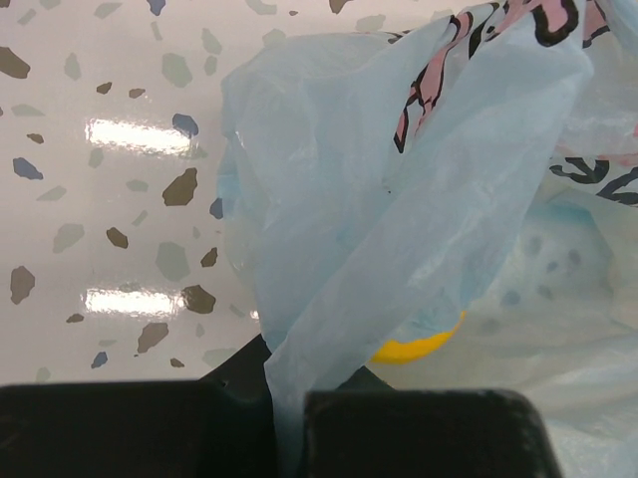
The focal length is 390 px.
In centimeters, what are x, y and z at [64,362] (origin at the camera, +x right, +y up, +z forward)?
(-14.9, -6.9, 21.9)

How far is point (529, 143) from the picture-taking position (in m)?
0.079

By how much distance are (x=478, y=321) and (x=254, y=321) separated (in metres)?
0.157

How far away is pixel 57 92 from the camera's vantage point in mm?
208

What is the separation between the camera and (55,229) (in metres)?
0.213

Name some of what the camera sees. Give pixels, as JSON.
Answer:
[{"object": "film", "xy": [419, 199]}]

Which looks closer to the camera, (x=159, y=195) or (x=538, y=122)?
(x=538, y=122)

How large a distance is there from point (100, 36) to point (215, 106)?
70mm

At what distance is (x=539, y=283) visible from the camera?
0.931ft

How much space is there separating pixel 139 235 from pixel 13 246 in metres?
0.064

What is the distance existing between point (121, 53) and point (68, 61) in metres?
0.027

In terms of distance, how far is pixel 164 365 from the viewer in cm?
23.1

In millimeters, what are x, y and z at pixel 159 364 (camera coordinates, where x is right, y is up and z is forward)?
(-99, -73, 230)

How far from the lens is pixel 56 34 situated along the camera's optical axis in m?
0.205

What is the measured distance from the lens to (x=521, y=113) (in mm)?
80

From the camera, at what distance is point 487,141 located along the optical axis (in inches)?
3.13

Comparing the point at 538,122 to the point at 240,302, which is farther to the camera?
the point at 240,302

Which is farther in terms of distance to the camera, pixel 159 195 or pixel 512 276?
pixel 512 276
